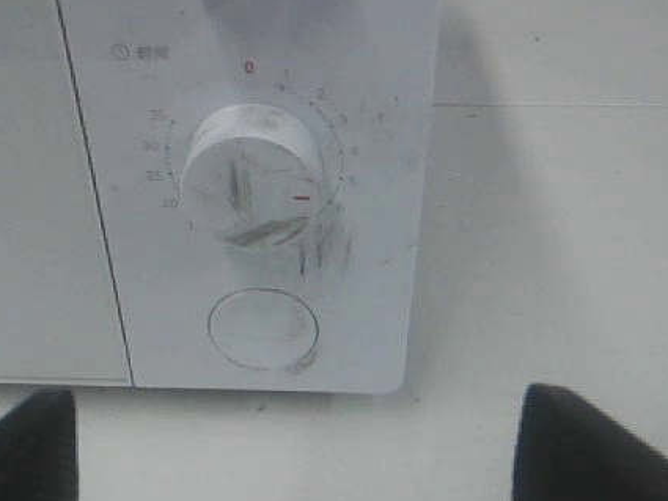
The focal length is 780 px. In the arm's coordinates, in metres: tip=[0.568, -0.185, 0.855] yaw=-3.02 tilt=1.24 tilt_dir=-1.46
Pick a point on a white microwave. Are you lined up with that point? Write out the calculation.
White microwave: at (110, 129)
Going straight down, the gripper lands: below the image
Gap right in the image ≈ -0.049 m
Gap up in the image ≈ 0.113 m
Image right, in the arm's axes = (cos(yaw), sin(yaw)) = (cos(-3.02), sin(-3.02)) = (-0.993, -0.121)
Image up, in the arm's axes = (-sin(yaw), cos(yaw)) = (0.121, -0.993)
Move = gap right × image right + gap up × image up = -0.049 × (-0.993, -0.121) + 0.113 × (0.121, -0.993) = (0.062, -0.106) m
Goal = tip + move = (0.568, -0.185) + (0.062, -0.106) = (0.630, -0.291) m
Length of the move = √(0.062² + (-0.106)²) = 0.123 m
Lined up (within 0.02 m)? 0.123 ≥ 0.02, so no
